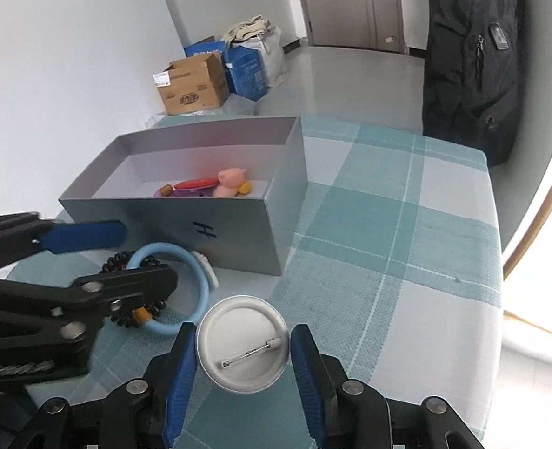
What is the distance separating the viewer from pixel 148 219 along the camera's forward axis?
16.9 centimetres

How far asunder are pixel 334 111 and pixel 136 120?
874 millimetres

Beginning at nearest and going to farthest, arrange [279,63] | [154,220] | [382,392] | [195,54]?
1. [382,392]
2. [154,220]
3. [195,54]
4. [279,63]

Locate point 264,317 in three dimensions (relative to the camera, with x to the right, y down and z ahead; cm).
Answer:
(-0.4, 3.8, 11.2)

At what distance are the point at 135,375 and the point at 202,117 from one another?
338 millimetres

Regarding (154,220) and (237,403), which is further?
(154,220)

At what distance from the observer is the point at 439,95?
0.374 meters

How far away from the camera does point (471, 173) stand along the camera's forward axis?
219 millimetres

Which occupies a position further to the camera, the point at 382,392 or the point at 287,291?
the point at 287,291

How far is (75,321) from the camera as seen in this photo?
2.99 inches

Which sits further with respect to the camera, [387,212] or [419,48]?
[419,48]

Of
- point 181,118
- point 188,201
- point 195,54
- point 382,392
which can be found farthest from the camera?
point 195,54

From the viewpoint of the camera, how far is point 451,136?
0.387m

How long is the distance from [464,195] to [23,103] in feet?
3.776

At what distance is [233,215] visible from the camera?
0.485 feet

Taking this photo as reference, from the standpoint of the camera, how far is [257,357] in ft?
0.343

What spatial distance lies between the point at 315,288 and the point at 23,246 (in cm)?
17.3

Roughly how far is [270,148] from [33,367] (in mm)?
207

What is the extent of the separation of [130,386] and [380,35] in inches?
100.48

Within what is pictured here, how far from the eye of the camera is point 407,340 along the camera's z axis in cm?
13.4

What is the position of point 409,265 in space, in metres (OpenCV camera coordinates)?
(0.085, 0.024, 0.167)

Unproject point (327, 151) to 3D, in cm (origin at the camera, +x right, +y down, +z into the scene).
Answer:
(5.0, -7.1, 26.8)

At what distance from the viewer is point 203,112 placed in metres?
1.112
